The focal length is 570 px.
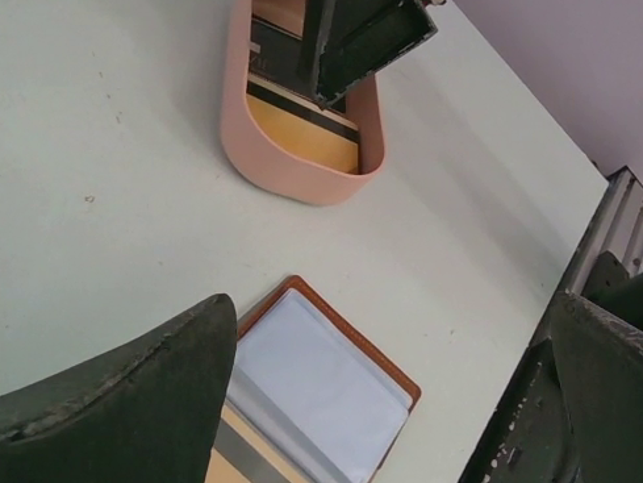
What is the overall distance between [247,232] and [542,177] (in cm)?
35.7

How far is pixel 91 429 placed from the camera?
84mm

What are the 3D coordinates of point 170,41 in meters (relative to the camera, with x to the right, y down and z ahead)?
(-0.097, -0.130, 0.381)

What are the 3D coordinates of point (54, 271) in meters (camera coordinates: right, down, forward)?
(-0.119, 0.014, 0.272)

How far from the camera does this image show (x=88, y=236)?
28.8 centimetres

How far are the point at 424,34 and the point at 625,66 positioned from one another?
0.459m

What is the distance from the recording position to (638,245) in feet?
1.957

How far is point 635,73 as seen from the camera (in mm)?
633

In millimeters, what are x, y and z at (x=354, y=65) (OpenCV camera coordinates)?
(20, -101, 324)

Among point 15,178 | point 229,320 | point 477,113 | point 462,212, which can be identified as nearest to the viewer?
point 229,320

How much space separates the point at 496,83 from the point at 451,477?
1.451 ft

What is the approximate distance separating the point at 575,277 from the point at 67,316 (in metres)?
0.412

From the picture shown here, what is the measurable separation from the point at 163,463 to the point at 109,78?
0.931 ft

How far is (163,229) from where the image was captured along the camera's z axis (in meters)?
0.310

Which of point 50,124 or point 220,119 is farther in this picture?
point 220,119

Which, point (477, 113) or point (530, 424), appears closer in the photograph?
point (530, 424)

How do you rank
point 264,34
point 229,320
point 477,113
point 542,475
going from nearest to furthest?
point 229,320
point 542,475
point 264,34
point 477,113

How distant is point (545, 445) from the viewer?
36.7 cm

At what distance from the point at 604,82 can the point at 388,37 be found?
1.553 ft

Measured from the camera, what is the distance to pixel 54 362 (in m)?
0.252

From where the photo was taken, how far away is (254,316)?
0.995 feet

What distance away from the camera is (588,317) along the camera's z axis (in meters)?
0.115

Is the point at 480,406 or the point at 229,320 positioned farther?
the point at 480,406
